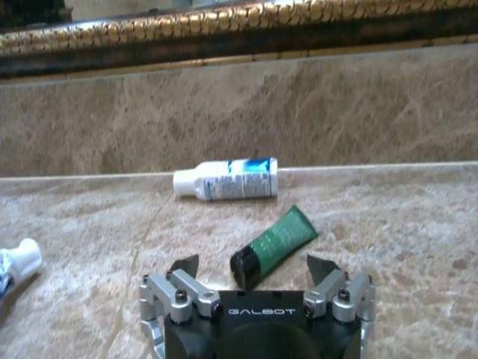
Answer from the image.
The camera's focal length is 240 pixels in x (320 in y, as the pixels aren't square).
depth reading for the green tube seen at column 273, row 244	0.226 m
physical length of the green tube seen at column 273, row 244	0.097 m
